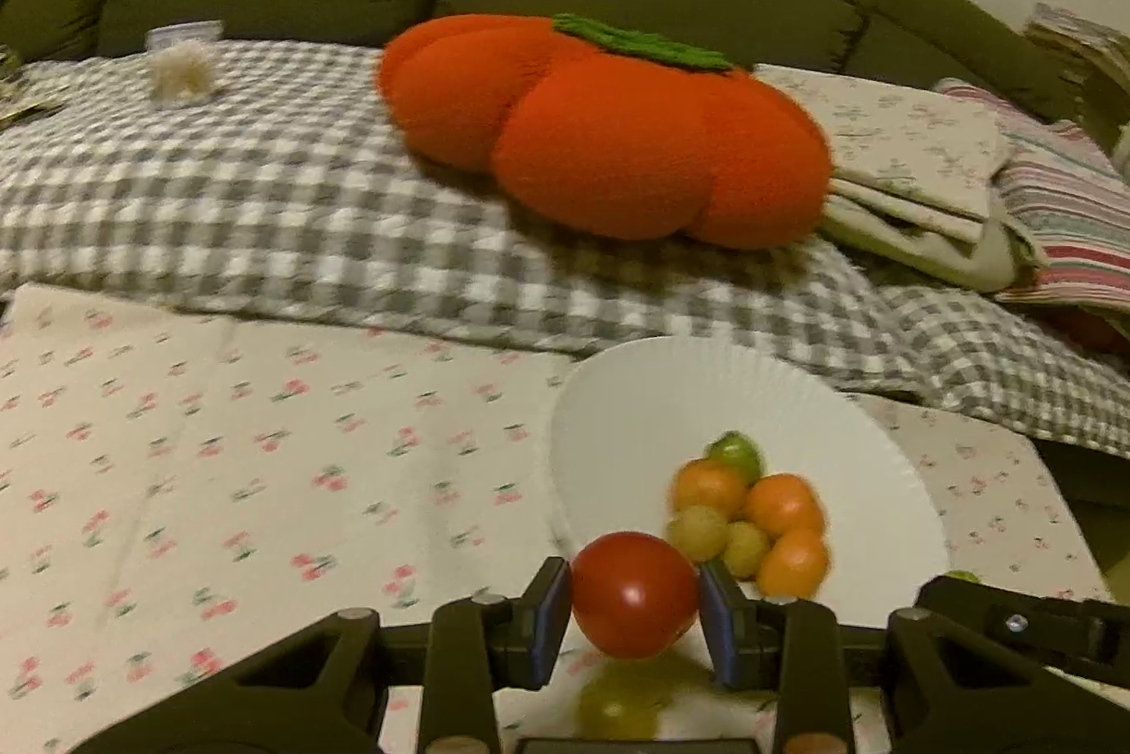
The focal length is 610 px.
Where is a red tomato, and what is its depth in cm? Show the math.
Location: (634, 592)
Edge pixels: (632, 532), (639, 659)
Span in the image = √((639 - 632)² + (659 - 532)²) = 127 px
Real span ≈ 3.4 cm
Distance from the camera = focal length × real span / span in the image = 610 × 3.4 / 127 = 16.3 cm
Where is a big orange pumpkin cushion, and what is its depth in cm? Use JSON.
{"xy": [612, 134], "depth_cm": 31.8}
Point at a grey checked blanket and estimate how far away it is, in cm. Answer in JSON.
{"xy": [277, 208], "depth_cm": 30.6}
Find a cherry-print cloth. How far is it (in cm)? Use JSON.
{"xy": [236, 469], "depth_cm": 24.1}
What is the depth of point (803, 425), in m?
0.350
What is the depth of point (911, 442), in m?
0.407
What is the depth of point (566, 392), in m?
0.289
